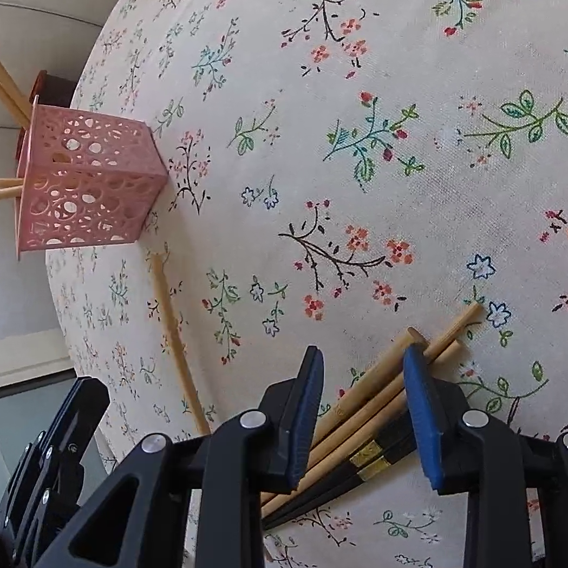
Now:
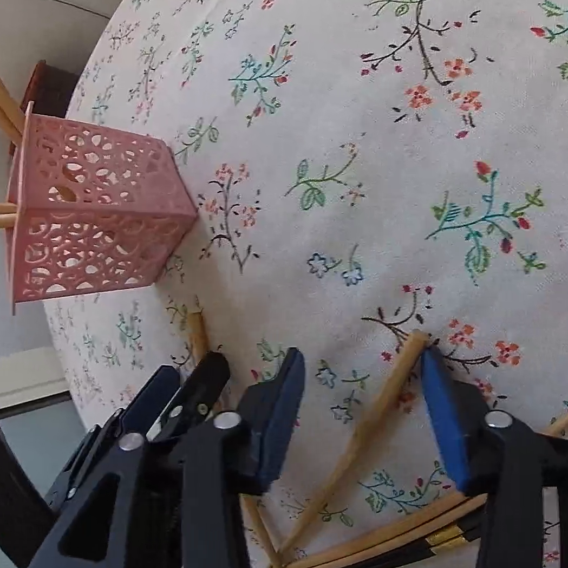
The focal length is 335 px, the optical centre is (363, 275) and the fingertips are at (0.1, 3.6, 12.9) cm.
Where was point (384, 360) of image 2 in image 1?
[297, 270]
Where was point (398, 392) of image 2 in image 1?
[310, 300]
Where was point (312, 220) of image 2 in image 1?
[245, 162]
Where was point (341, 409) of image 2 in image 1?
[270, 322]
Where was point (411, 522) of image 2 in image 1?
[335, 435]
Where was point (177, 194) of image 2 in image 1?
[152, 160]
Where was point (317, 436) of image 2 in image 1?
[254, 354]
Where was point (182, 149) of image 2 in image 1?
[158, 126]
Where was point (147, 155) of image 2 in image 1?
[130, 133]
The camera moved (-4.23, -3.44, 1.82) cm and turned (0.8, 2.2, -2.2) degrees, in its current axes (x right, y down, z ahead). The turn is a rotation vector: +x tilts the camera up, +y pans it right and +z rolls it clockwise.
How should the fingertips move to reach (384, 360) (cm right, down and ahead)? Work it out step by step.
Match in image 1: (297, 270)
Lens distortion: small
With the camera's turn undone = (297, 270) rotated by (-0.8, -2.2, 2.2) degrees = (284, 272)
Disparity in x = 284 − 384 = -100 px
Pixels from centre = 284 − 363 = -79 px
Depth = (focal length × move right − pixels from centre × move ahead) / disparity = (335 × (-4.23) − (-79) × 1.82) / (-100) = (-1417.05 − (-143.78)) / (-100) = -1273.27 / (-100) = 12.7 cm
Right of the camera = (x − centre x) × depth / focal length = (384 − 363) × 12.7 / 335 = 0.8 cm
Down from the camera = (y − centre y) × depth / focal length = (360 − 275) × 12.7 / 335 = 3.2 cm
From the fingertips = (right, down, depth) − fingertips = (0.8, 3.2, 12.7) − (0.1, 3.6, 12.9) = (0.7, -0.4, -0.2) cm
If I closed now, would that point be between the fingertips? yes
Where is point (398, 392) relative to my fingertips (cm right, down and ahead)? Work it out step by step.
Match in image 1: (310, 300)
Lens distortion: small
With the camera's turn undone = (310, 300) rotated by (-0.8, -2.2, 2.2) degrees = (296, 303)
Disparity in x = 296 − 398 = -102 px
Pixels from centre = 296 − 363 = -67 px
Depth = (focal length × move right − pixels from centre × move ahead) / disparity = (335 × (-4.23) − (-67) × 1.82) / (-102) = (-1417.05 − (-121.94)) / (-102) = -1295.11 / (-102) = 12.7 cm
Right of the camera ≈ 1.4 cm
Down from the camera ≈ 4.7 cm
From the fingertips = (right, down, depth) − fingertips = (1.4, 4.7, 12.7) − (0.1, 3.6, 12.9) = (1.3, 1.1, -0.2) cm
If I closed now, would that point be between the fingertips? yes
